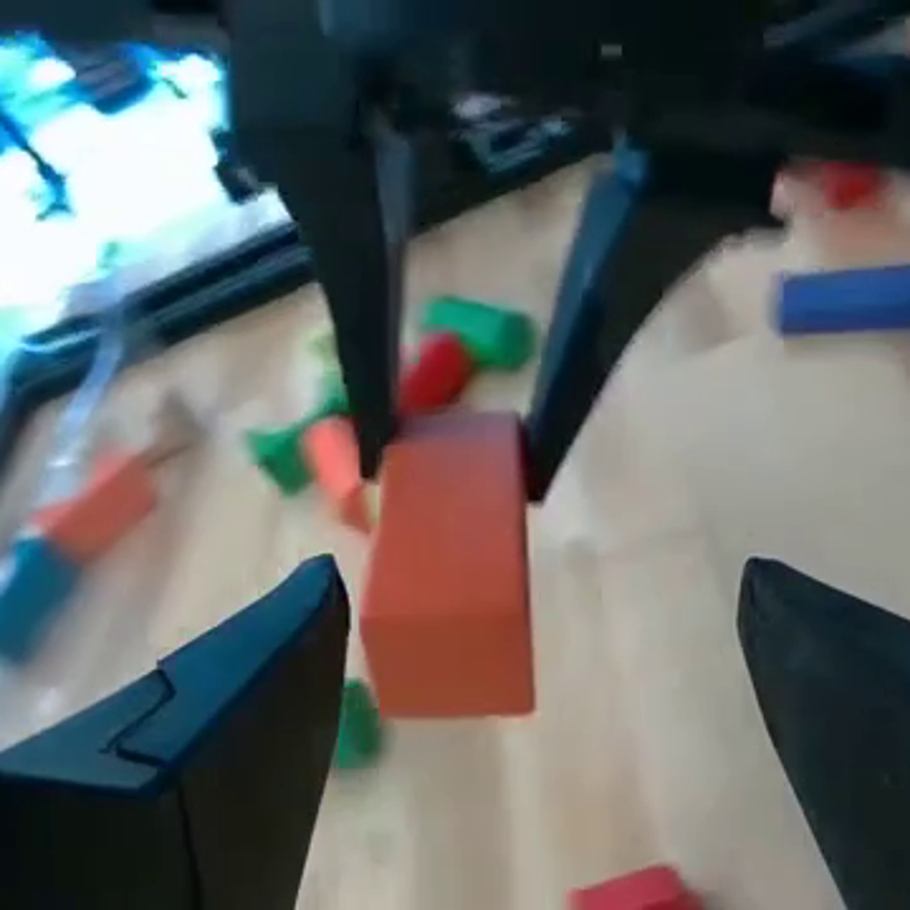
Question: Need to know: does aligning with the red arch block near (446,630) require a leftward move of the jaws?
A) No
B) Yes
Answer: B)

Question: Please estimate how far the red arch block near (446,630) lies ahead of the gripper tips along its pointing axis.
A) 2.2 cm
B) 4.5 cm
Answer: A)

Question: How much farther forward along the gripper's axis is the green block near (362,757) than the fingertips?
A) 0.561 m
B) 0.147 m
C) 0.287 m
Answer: B)

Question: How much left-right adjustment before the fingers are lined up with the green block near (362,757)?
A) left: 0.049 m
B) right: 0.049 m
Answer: A)

